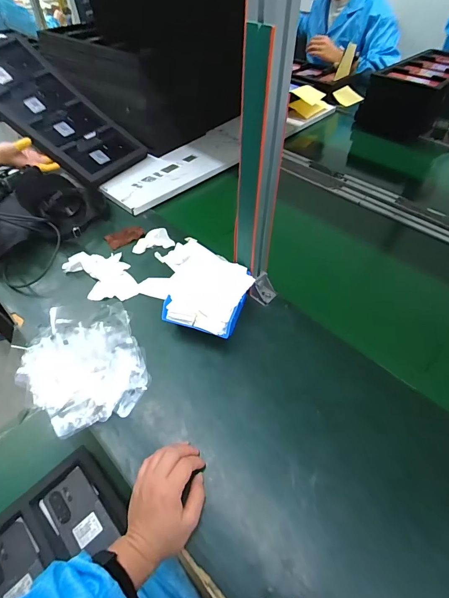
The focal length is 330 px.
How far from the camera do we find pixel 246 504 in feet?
1.429

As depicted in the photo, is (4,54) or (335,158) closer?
(4,54)

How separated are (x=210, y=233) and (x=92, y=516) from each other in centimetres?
65.3

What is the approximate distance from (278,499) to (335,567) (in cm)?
8.9

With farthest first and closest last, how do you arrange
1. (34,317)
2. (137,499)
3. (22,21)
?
(22,21), (34,317), (137,499)

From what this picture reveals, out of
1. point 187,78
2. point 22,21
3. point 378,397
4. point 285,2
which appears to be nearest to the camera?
point 285,2

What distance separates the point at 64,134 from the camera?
35.51 inches

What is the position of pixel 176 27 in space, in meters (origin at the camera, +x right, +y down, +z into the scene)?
(-0.147, -0.830, 0.983)

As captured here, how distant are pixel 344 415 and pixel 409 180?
3.777 feet

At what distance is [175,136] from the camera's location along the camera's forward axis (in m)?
1.091

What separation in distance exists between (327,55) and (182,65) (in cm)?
88.8

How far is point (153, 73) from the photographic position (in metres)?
1.059

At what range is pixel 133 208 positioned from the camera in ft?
2.660

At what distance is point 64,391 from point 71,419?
0.047 m

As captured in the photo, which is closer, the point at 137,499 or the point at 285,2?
the point at 285,2

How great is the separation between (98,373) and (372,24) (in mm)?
1949

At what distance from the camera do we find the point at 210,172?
934 millimetres

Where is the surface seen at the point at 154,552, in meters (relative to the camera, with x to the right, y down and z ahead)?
(-0.078, 0.281, 0.377)

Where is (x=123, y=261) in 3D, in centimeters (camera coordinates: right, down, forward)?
(-21.9, -8.2, 71.6)

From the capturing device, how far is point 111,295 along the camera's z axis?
65.4cm

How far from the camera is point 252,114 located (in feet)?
1.347

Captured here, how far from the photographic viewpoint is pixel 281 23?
0.336 metres

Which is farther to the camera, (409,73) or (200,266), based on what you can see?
(409,73)
